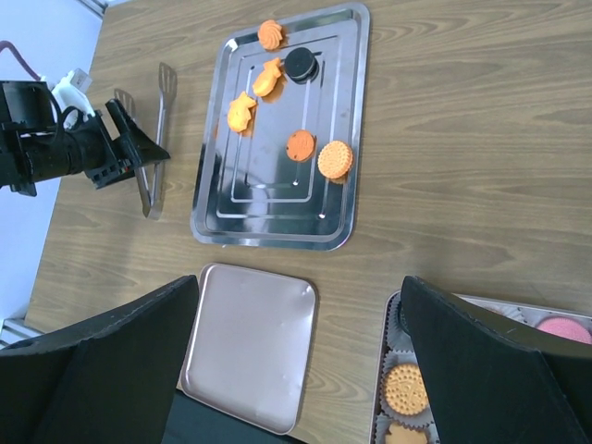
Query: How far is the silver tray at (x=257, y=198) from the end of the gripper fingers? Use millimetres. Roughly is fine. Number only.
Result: 377
